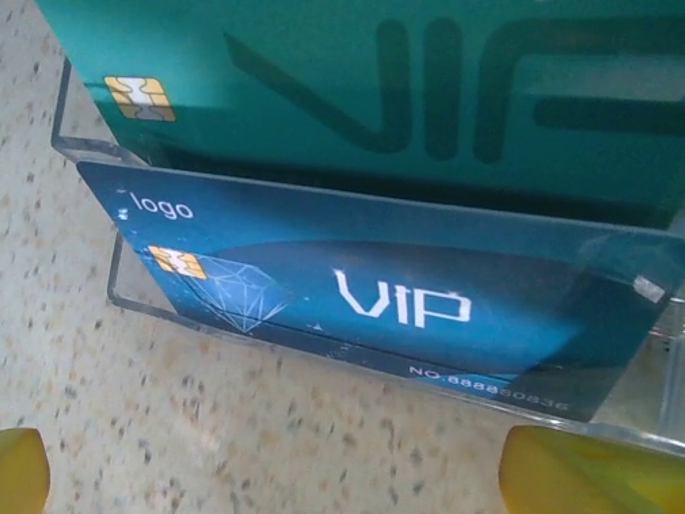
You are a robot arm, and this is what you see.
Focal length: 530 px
* **shift to point the gripper at the blue VIP card near <372, 294>:** Right by 2 cm; up by 3 cm
